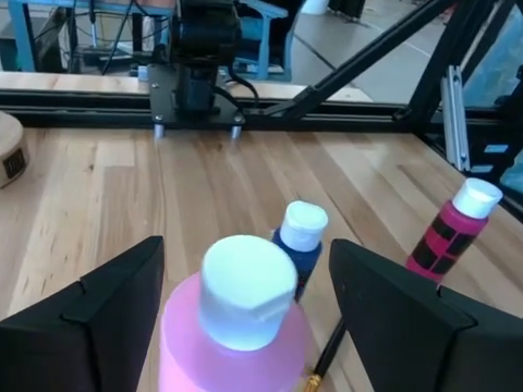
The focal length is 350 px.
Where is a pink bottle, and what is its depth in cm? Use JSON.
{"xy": [460, 222], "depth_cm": 28.2}
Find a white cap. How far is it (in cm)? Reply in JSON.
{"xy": [250, 272], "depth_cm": 9.9}
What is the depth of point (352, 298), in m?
0.093
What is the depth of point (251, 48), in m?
1.771
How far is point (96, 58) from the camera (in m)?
2.371
